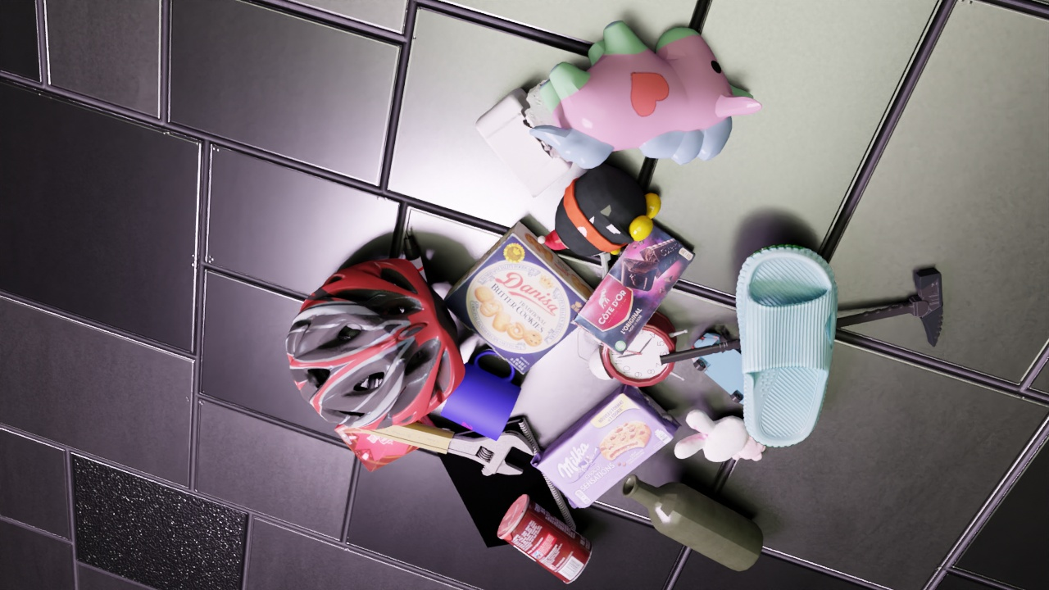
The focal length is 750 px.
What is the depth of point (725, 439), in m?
0.966
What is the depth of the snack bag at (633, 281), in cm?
89.9
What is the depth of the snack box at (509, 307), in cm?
95.6
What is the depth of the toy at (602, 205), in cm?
86.4
